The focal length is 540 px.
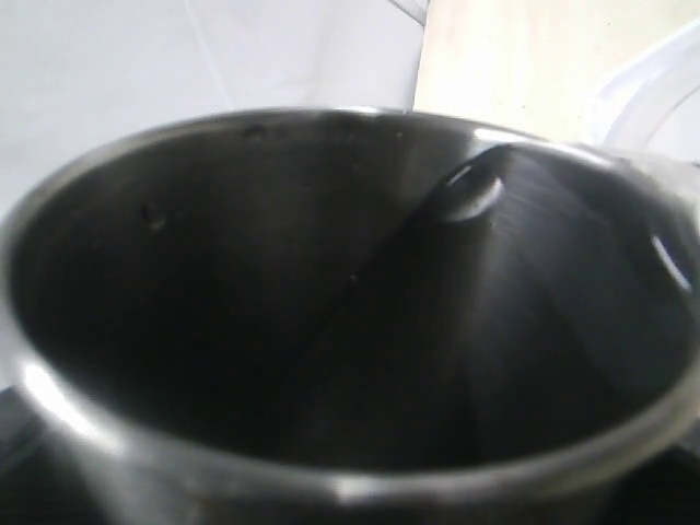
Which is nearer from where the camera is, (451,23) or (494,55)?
(494,55)

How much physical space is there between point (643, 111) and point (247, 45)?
375mm

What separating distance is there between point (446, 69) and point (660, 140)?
30.8 centimetres

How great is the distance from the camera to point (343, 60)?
0.615m

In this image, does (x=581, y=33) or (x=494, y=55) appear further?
(x=494, y=55)

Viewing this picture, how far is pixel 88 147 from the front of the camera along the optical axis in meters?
0.434

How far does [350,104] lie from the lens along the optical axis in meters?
0.599

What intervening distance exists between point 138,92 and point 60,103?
0.063m

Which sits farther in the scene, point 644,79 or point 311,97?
point 311,97

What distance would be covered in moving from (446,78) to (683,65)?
282 mm

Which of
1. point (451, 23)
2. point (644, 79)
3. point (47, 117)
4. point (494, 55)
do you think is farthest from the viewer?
point (451, 23)

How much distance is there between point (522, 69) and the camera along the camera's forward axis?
47.7 centimetres

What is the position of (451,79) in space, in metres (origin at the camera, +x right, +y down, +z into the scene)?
(0.111, -0.170, 0.579)

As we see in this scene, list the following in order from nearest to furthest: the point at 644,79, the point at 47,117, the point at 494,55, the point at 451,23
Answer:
1. the point at 644,79
2. the point at 47,117
3. the point at 494,55
4. the point at 451,23

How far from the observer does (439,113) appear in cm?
57.3

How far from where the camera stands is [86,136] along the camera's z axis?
436 millimetres

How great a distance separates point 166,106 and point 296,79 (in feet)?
0.490

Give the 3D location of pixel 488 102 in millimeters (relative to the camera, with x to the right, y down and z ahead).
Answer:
(131, -126, 503)

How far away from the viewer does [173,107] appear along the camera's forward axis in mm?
485

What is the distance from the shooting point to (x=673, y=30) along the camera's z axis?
354mm

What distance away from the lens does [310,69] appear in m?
0.586

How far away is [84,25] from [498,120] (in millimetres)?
368

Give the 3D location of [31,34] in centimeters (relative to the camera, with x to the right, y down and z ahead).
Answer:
(-25.6, -16.5, 44.0)
